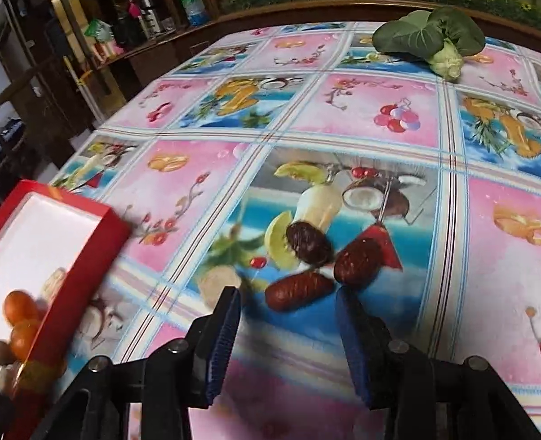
If you stretched a string from the surface at (244, 305) straight to the whole worktop at (514, 271), how long would it be? -> Roughly 14.8 cm in a straight line.
What depth does the camera see the whole worktop at (514, 271) at? -> Somewhere near 10.3 cm.
What's the length of the vector from the surface at (208, 158) to the surface at (398, 359)? -> ~20.5 cm
How much extra distance from the camera does the surface at (453, 40) have compared with the surface at (107, 294)? -> Looks like 6.1 cm.
depth from camera for the surface at (244, 305) -> The depth is 13.5 cm.
I'd like the distance from the camera to the surface at (508, 285). -> Close to 10.0 cm.
farther from camera: the surface at (208, 158) or the surface at (398, 359)? -> The surface at (208, 158) is the more distant one.
The surface at (428, 115) — depth? -> It's about 19.8 cm away.
